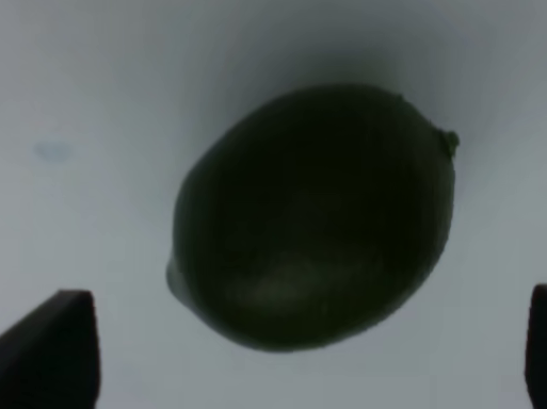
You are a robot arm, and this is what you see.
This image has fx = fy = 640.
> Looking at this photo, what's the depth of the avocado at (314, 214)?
Depth: 5.5 inches.
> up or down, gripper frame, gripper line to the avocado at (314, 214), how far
A correction of 0.3 inches up.
